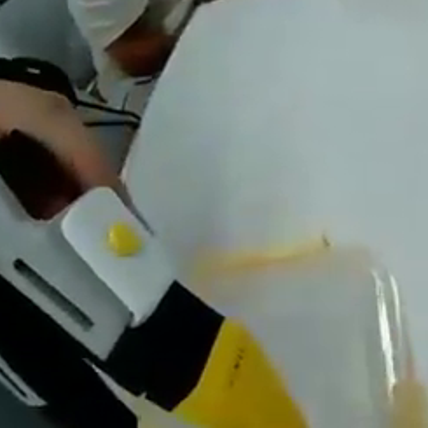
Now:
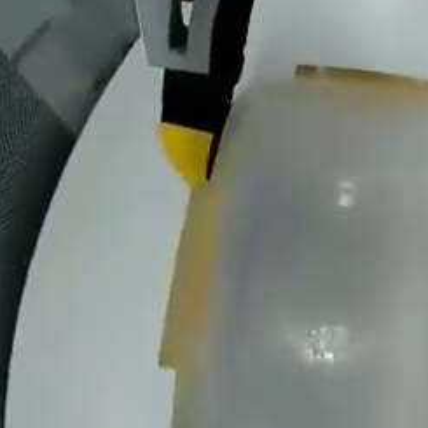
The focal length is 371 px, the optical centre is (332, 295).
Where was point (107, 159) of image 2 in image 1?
hidden
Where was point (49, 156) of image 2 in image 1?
hidden
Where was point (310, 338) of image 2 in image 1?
out of view
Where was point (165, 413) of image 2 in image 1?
out of view
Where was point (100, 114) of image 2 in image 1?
hidden
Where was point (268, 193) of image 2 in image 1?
hidden
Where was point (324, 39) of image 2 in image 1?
[263, 157]
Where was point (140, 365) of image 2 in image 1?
out of view
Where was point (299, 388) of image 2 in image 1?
out of view
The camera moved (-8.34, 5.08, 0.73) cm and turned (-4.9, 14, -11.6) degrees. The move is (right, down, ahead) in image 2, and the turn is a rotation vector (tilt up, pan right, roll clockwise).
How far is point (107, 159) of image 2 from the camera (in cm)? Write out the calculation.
Same point in image 1: hidden, so can't triangulate
Estimated depth ~ 19.9 cm
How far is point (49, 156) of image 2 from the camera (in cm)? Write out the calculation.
Same point in image 1: hidden, so can't triangulate
Estimated depth ~ 21.0 cm
